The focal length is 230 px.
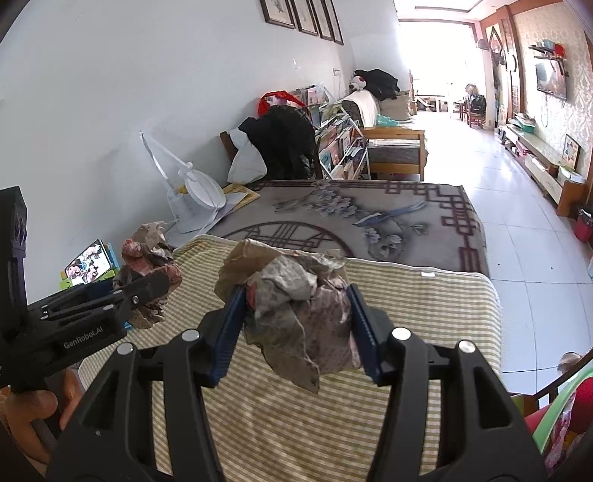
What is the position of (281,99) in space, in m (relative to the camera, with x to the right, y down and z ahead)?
(-0.083, -0.759, 1.090)

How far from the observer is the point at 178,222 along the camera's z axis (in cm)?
69.4

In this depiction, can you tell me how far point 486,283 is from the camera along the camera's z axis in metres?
0.30

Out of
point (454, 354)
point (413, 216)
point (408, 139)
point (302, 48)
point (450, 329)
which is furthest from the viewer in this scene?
point (408, 139)

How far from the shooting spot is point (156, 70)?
531mm

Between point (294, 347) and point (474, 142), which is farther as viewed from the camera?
point (474, 142)

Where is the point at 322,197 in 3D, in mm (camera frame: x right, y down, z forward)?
(74, -126, 665)

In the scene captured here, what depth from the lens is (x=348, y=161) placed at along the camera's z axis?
1457mm

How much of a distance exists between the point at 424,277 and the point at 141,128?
2.796ft

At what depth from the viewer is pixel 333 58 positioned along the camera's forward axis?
1.96 metres

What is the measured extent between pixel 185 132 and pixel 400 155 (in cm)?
172.1

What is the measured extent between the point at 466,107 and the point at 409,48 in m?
1.66

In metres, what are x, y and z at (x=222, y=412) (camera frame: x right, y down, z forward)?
(-0.104, 0.245, 0.255)

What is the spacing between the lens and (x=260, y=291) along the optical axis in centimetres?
9.7

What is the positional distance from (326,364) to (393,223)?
461 millimetres

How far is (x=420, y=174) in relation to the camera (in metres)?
1.80

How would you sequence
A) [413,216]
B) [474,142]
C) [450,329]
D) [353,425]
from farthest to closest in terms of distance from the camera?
[474,142]
[413,216]
[450,329]
[353,425]

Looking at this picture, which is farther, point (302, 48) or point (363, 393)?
point (302, 48)

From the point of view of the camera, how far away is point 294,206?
66.2 centimetres

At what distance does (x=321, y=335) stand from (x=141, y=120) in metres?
0.80

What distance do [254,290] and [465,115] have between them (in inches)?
212.47

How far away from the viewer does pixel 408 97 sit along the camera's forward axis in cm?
255.3
